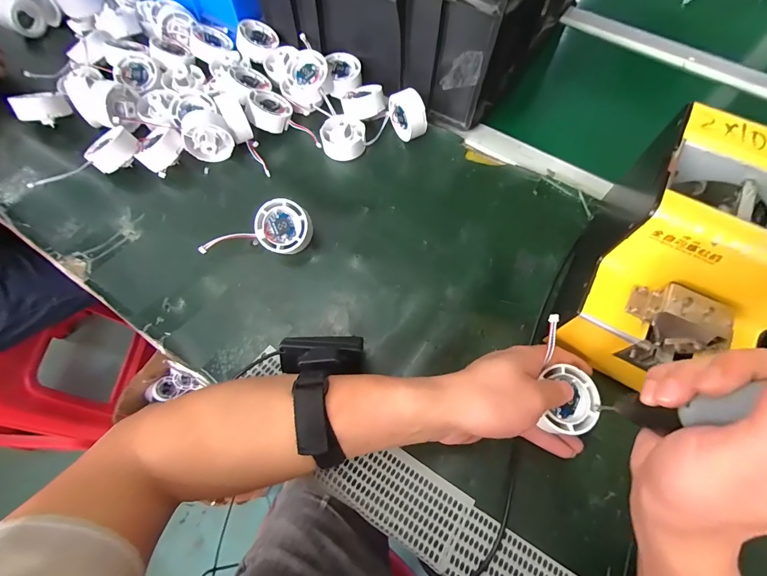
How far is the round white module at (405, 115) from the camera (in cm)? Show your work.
Endpoints: (398, 91), (418, 137)
True span ≈ 6.2 cm
Span in pixels = sqrt((418 - 398)^2 + (137 - 91)^2) = 50 px
Focal length ≈ 360 px
Depth = focal length * true span / span in pixels = 360 * 6.2 / 50 = 44.6 cm
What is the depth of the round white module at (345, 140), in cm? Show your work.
Endpoints: (319, 136), (365, 136)
True span ≈ 5.8 cm
Span in pixels = 365 - 319 = 46 px
Depth = focal length * true span / span in pixels = 360 * 5.8 / 46 = 45.4 cm
